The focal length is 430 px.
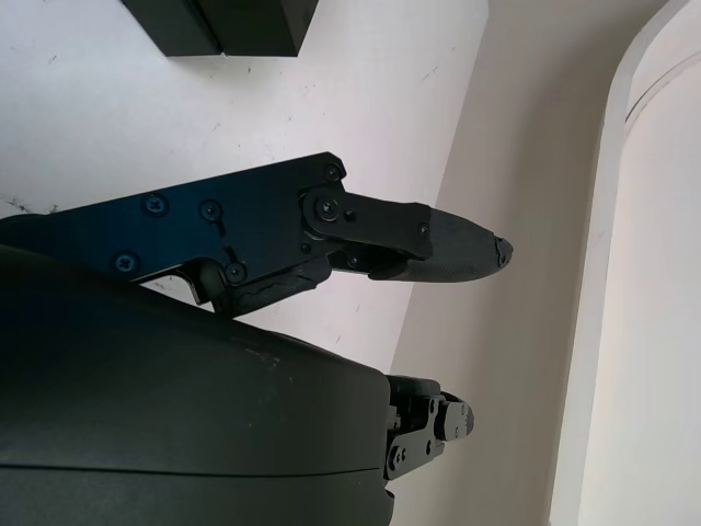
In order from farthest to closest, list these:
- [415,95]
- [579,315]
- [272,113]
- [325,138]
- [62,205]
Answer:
[579,315], [415,95], [325,138], [272,113], [62,205]

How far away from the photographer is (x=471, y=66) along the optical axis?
2.456ft

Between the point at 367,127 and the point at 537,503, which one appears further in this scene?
the point at 537,503

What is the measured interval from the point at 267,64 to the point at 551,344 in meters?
0.724

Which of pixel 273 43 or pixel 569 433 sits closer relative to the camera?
pixel 273 43

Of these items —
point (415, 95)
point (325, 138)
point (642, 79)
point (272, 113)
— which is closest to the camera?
point (272, 113)

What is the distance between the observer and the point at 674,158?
838mm

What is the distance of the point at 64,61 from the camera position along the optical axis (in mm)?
187

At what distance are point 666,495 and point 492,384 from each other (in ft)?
1.020

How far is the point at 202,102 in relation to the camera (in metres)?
0.257

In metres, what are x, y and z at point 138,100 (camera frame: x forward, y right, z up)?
(0.220, -0.114, 0.085)

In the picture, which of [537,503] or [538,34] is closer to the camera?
[537,503]

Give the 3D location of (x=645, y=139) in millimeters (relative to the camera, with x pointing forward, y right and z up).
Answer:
(865, 580, 252)

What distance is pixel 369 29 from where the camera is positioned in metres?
0.416

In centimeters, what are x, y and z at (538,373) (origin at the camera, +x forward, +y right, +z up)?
(80.2, 33.4, -20.4)

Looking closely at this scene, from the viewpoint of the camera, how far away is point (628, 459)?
721 millimetres

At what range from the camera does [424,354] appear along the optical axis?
2.814ft

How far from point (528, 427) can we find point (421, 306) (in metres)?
0.297

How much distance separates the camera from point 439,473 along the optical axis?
0.792 metres

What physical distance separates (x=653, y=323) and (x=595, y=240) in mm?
225

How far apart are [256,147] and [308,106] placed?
72mm

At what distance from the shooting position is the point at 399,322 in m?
0.690

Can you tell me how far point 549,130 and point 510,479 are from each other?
2.270ft
